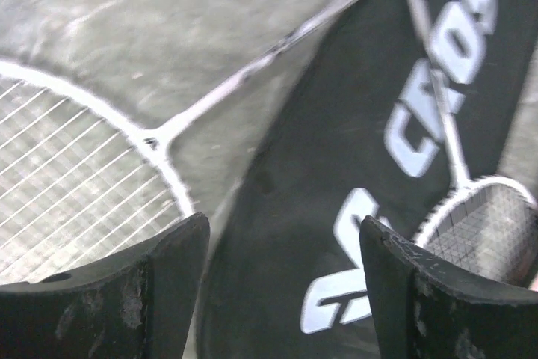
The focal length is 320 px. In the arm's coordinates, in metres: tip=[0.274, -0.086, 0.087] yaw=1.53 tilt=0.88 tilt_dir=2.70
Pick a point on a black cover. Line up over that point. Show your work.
Black cover: pixel (331, 160)
Spot straight below the gripper: (241, 197)
Gap right in the picture ≈ 0.066 m
Gap up in the picture ≈ 0.025 m
Picture right, in the arm's axes = (cos(yaw), sin(yaw)) = (cos(1.53), sin(1.53)) = (0.041, 0.999)
Picture up, in the arm's axes = (-sin(yaw), cos(yaw)) = (-0.999, 0.041)
Move = gap right × picture right + gap up × picture up = 0.066 × (0.041, 0.999) + 0.025 × (-0.999, 0.041) = (-0.022, 0.067) m
Target = tip + move = (0.274, -0.086) + (-0.022, 0.067) = (0.252, -0.019) m
Distance to move = √((-0.022)² + 0.067²) = 0.071 m
Lined up already (within 0.02 m)? 0.071 ≥ 0.02, so no
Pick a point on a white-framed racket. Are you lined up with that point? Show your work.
White-framed racket: pixel (84, 191)
Spot straight below the gripper: (241, 197)
Gap right in the picture ≈ -0.089 m
Gap up in the picture ≈ 0.008 m
Picture right, in the arm's axes = (cos(yaw), sin(yaw)) = (cos(1.53), sin(1.53)) = (0.041, 0.999)
Picture up, in the arm's axes = (-sin(yaw), cos(yaw)) = (-0.999, 0.041)
Move = gap right × picture right + gap up × picture up = -0.089 × (0.041, 0.999) + 0.008 × (-0.999, 0.041) = (-0.012, -0.089) m
Target = tip + move = (0.274, -0.086) + (-0.012, -0.089) = (0.262, -0.175) m
Distance to move = √((-0.012)² + (-0.089)²) = 0.090 m
Lined up (within 0.02 m)? 0.090 ≥ 0.02, so no
